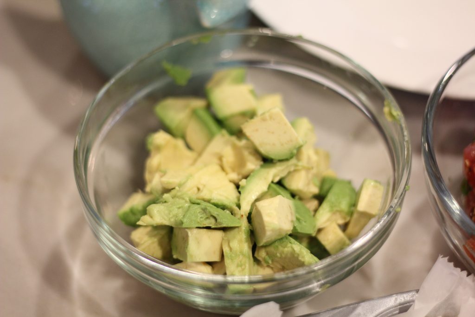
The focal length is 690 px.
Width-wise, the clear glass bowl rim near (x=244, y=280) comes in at 5.4 inches.
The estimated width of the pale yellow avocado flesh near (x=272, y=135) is 1.0 inches.
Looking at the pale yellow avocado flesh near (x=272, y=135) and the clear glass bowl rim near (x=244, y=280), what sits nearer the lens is the clear glass bowl rim.
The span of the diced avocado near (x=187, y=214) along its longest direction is 1.5 inches.
